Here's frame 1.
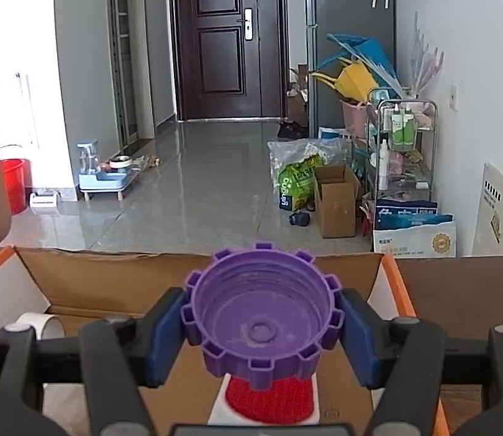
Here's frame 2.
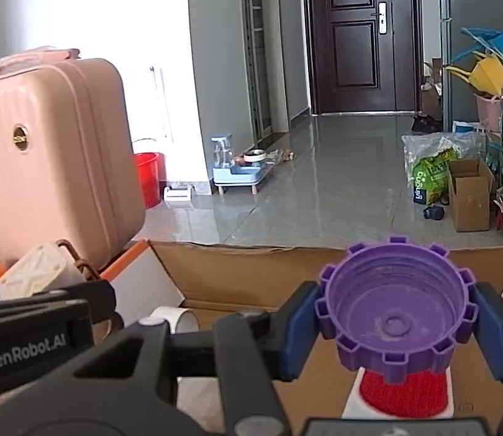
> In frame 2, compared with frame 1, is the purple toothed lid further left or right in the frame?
right
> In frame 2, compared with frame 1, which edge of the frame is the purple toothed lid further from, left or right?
left
